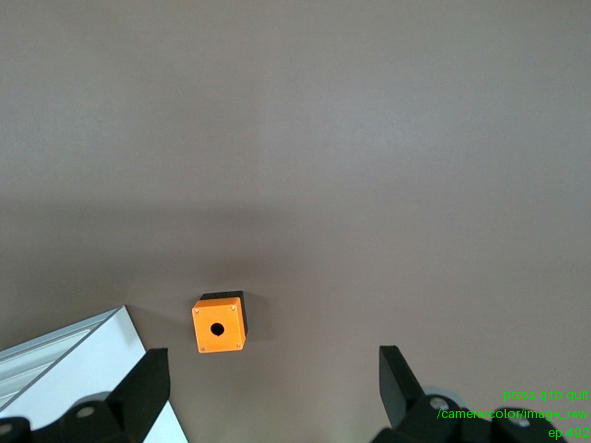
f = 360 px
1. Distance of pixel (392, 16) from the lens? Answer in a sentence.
The distance between the camera and pixel (392, 16) comes out to 53.4 cm.
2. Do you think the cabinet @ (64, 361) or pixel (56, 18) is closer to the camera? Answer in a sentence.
Checking the cabinet @ (64, 361) against pixel (56, 18), the one with less depth is the cabinet @ (64, 361).
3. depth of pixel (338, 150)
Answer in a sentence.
From the viewpoint of this photo, pixel (338, 150) is 57.2 cm away.
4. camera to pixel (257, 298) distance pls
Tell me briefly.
Pixel (257, 298) sits 62.0 cm from the camera.
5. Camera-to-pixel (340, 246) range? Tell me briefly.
The camera is separated from pixel (340, 246) by 60.0 cm.
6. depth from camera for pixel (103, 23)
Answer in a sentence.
The distance between the camera and pixel (103, 23) comes out to 54.5 cm.
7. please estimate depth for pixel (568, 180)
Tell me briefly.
The distance from the camera to pixel (568, 180) is 57.2 cm.
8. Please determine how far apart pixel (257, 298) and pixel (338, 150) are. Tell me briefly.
Pixel (257, 298) and pixel (338, 150) are 28.6 cm apart.
